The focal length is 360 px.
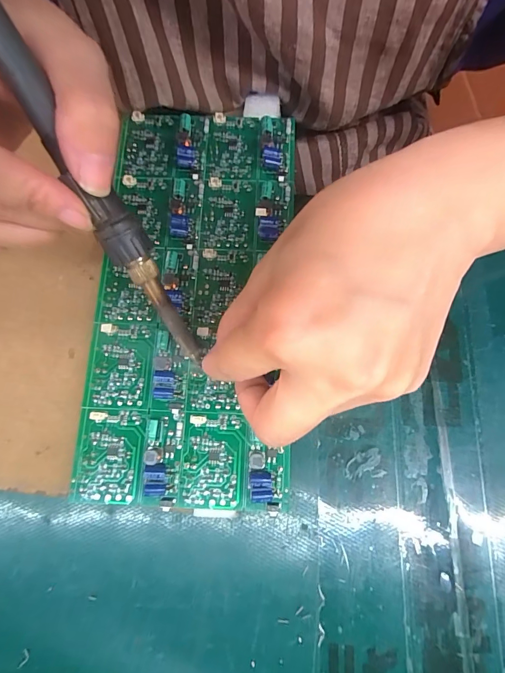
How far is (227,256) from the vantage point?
0.676ft

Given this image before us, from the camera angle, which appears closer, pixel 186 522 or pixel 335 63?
pixel 186 522

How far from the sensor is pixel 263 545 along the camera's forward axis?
0.603 ft

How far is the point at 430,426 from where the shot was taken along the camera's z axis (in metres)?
0.196

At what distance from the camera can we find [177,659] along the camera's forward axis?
17.3cm

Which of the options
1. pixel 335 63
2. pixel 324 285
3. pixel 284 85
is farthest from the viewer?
pixel 284 85

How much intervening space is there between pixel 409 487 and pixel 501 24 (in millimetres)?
277

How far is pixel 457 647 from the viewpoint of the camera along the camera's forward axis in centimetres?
17.0

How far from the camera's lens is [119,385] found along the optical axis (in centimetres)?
19.1

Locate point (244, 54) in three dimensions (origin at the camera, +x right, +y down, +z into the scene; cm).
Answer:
(-0.5, -17.4, 22.3)

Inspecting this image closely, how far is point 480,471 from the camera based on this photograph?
0.622 feet

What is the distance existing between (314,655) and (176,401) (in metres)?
0.138

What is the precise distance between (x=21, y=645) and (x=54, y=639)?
0.016 m

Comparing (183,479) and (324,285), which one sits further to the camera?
(183,479)

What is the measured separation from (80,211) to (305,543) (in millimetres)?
185

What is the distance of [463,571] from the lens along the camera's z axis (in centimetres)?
17.8

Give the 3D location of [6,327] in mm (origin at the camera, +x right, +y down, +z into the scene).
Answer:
(-145, -5, 213)

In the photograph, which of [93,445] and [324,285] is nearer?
[324,285]

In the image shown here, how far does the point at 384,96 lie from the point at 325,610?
0.296 m

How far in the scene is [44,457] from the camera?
0.195 metres

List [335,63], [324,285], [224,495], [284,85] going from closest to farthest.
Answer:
1. [324,285]
2. [224,495]
3. [335,63]
4. [284,85]

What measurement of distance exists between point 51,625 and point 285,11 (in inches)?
12.85

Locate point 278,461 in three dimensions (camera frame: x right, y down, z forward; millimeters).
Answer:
(13, 62, 179)
